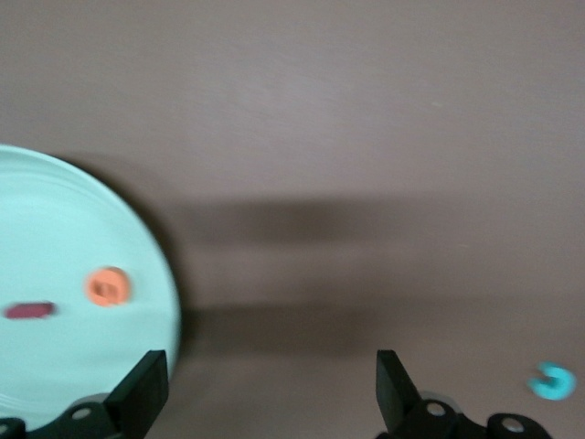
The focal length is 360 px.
Sideways and up-down adjustment to point the claw at the green plate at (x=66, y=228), in cm?
Answer:
left 13.7 / up 5.4
What advance is still needed to bring the fingertips level with the green plate, in cm?
Answer:
6.6
